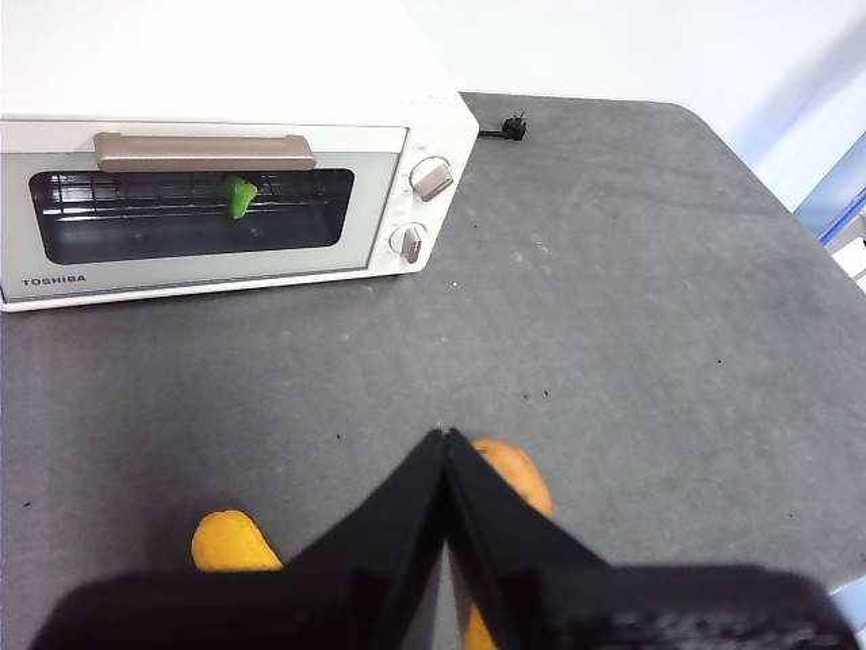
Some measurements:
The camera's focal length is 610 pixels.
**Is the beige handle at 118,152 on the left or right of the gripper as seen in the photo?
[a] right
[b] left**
[b] left

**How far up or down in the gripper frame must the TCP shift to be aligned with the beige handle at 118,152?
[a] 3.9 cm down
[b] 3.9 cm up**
[b] 3.9 cm up

